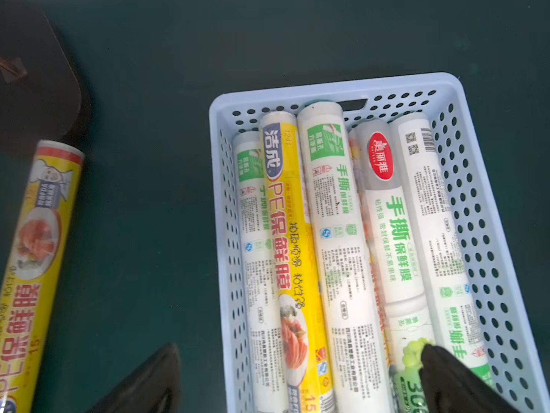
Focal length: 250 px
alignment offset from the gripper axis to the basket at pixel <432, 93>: Right 13.5cm and up 7.6cm.
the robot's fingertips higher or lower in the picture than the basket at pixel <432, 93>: Lower.
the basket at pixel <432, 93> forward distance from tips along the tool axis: 23.1cm.
